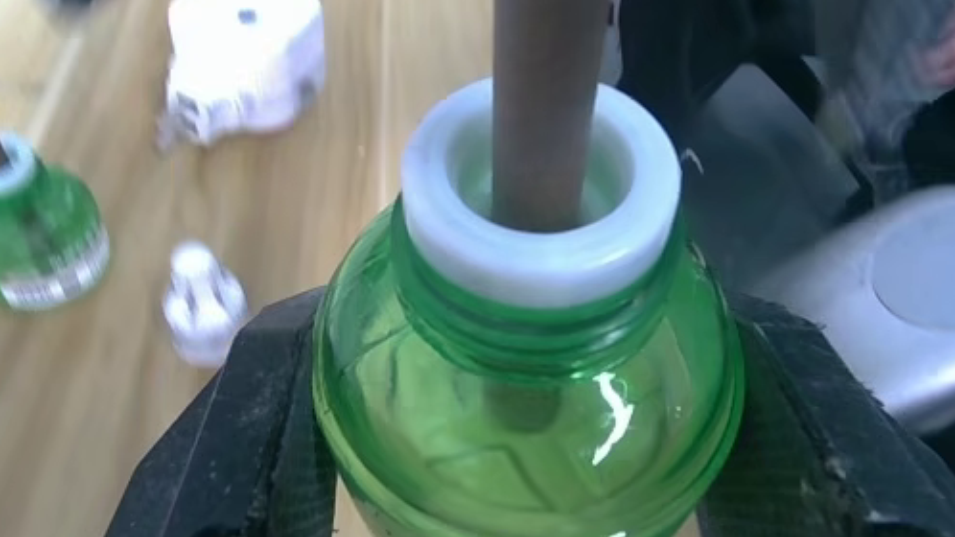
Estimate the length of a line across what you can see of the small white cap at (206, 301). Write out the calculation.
Actual size ≈ 3.7 cm
Edges: (194, 364), (215, 257)
Apparent size = √((215 - 194)² + (364 - 257)²) = 109 px
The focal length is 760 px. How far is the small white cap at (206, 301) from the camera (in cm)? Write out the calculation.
Distance from the camera = focal length · actual size / apparent size = 760 · 3.7 / 109 = 25.8 cm
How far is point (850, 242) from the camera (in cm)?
33.6
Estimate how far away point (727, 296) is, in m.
0.079
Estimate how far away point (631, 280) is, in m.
0.061
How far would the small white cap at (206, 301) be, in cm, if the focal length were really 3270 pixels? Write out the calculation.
Distance from the camera = focal length · actual size / apparent size = 3270 · 3.7 / 109 = 111.0 cm
